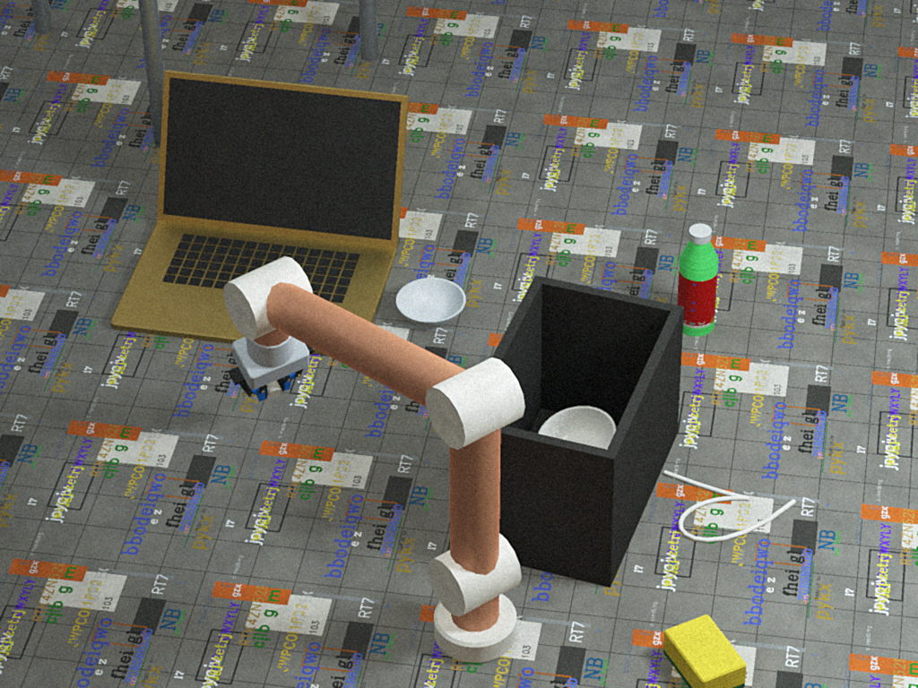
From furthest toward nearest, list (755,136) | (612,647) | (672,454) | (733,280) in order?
(755,136), (733,280), (672,454), (612,647)

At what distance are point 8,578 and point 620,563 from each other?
771 mm

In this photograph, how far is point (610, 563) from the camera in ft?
10.713

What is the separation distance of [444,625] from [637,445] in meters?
0.329

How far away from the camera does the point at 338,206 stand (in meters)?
3.800

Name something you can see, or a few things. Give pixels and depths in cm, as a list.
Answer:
- laptop [267,199]: 381.7 cm

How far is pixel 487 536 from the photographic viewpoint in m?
3.087

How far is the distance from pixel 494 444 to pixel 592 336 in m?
0.469

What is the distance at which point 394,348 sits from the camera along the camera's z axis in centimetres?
305.2

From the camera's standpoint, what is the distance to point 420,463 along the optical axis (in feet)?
11.383

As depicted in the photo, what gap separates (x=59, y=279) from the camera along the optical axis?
377.3 cm

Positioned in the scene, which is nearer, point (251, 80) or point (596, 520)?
point (596, 520)

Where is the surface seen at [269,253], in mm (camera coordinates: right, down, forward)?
(-272, -131, 3791)

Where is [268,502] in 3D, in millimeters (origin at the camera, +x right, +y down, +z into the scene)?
(-247, 205, 3419)

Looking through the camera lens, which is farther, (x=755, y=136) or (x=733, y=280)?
(x=755, y=136)

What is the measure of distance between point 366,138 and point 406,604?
79.3cm

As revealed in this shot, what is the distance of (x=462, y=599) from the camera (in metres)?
3.124

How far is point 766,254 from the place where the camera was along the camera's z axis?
3791 mm
